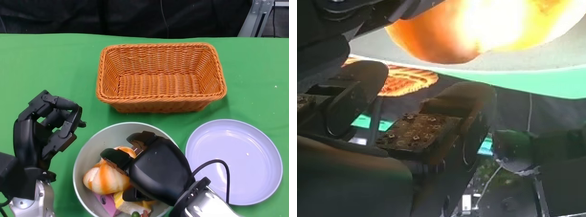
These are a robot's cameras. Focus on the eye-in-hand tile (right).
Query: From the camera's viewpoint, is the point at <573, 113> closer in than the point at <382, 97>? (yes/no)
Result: no
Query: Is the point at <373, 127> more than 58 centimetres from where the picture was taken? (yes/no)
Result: yes
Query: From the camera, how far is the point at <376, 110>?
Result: 89.5 centimetres
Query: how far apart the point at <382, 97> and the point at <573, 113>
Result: 57.0 centimetres
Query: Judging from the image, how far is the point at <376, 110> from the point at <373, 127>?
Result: 4.3 centimetres
